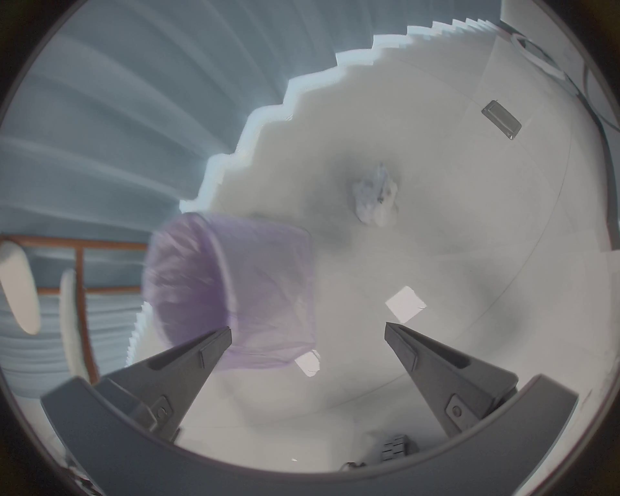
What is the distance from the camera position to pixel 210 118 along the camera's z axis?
346 millimetres

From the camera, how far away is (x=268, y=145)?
480 millimetres

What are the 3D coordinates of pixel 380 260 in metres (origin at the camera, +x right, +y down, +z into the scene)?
(0.153, 0.025, 0.344)

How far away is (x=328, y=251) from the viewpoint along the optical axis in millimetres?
387

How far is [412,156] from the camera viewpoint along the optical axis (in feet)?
1.065

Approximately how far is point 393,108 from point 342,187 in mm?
278

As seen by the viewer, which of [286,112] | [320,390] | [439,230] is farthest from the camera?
[286,112]

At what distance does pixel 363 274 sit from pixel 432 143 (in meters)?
0.359

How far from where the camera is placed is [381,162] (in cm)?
35.2

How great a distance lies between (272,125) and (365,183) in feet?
1.350

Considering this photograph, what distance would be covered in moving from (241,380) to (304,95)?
100.7 centimetres

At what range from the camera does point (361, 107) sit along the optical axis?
0.374 m

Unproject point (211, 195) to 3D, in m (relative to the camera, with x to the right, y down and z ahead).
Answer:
(-0.366, -0.199, 0.560)

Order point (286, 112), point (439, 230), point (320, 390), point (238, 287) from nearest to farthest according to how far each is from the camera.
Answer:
point (238, 287)
point (439, 230)
point (320, 390)
point (286, 112)

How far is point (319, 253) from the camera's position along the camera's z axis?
0.394 metres

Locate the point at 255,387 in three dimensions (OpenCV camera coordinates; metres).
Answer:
(-0.177, 0.459, 0.442)

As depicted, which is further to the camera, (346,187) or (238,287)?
(346,187)

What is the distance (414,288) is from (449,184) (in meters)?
0.246

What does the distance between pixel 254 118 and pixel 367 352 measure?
0.794m

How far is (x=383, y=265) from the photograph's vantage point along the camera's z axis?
341mm

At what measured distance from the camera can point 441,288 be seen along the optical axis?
29.1cm

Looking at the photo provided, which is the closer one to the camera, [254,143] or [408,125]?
[408,125]

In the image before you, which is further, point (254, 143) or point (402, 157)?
point (254, 143)
